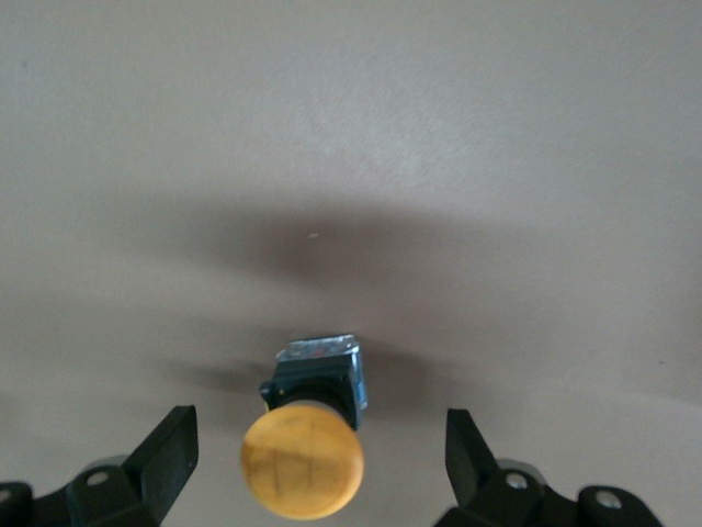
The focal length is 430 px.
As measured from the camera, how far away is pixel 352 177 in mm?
190

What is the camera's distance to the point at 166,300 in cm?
20.2

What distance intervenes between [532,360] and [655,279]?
0.222ft

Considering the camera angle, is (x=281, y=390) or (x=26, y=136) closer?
(x=281, y=390)

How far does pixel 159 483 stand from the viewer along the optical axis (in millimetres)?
120

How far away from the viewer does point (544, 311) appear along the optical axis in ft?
0.656

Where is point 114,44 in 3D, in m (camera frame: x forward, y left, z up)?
(0.182, 0.104, 0.096)

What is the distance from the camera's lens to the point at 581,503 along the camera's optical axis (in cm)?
9.9

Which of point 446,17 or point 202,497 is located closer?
point 446,17

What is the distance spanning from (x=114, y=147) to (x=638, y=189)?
237 mm

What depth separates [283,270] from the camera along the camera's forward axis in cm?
19.8

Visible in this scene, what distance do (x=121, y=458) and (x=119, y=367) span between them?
0.139 feet

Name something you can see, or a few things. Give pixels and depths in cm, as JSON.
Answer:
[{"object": "yellow button", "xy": [302, 459], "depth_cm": 12.6}]

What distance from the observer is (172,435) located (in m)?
0.128

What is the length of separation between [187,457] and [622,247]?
0.201 m

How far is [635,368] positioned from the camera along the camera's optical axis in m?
0.204

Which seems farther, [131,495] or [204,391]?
[204,391]

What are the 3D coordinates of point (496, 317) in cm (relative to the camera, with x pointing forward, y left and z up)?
(20.1, -6.7, -2.5)
